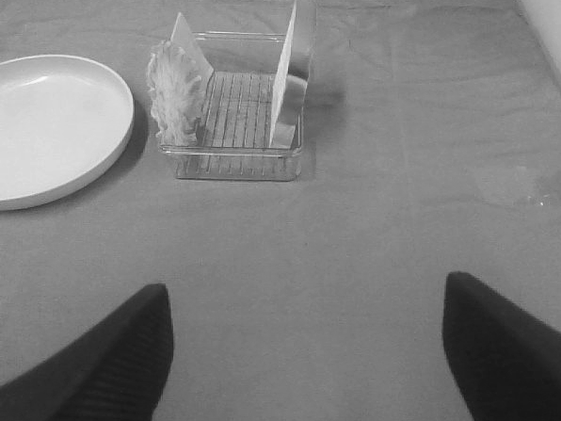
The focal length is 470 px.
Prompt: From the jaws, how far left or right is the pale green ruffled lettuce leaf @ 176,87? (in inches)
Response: 4.5 in left

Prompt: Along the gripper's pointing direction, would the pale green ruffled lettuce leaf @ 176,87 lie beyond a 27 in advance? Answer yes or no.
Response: No

